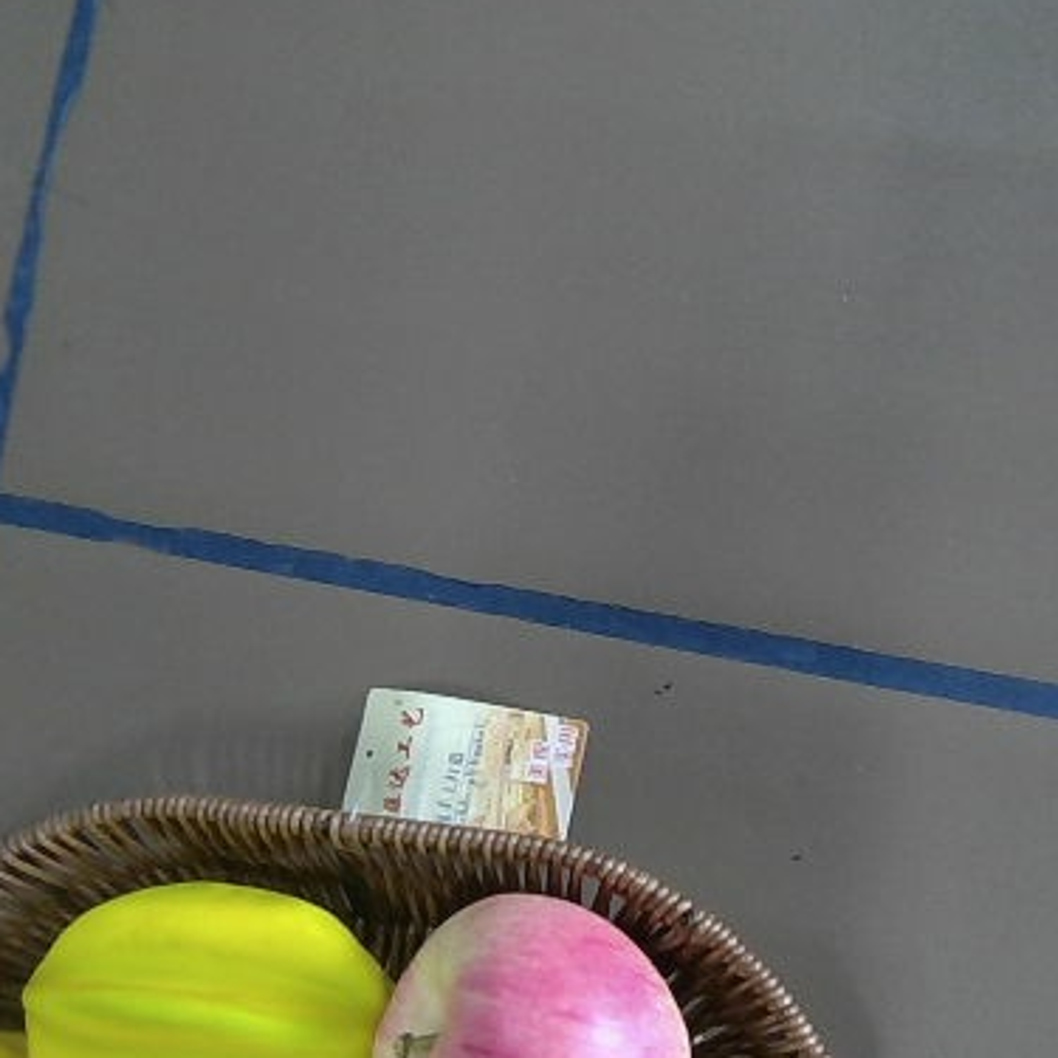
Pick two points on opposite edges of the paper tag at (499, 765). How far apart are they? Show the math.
Actual span: about 7.1 cm
Endpoints: (357, 747), (578, 776)
Apparent span = sqrt((578 - 357)^2 + (776 - 747)^2) = 223 px
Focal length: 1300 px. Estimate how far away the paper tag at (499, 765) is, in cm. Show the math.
Distance from the camera = focal length * actual span / apparent span = 1300 * 7.1 / 223 = 41.4 cm
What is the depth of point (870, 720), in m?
0.390
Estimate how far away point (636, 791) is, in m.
0.399
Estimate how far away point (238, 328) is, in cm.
42.8
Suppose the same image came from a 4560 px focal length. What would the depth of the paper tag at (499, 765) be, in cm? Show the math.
Distance from the camera = focal length * actual span / apparent span = 4560 * 7.1 / 223 = 145.2 cm
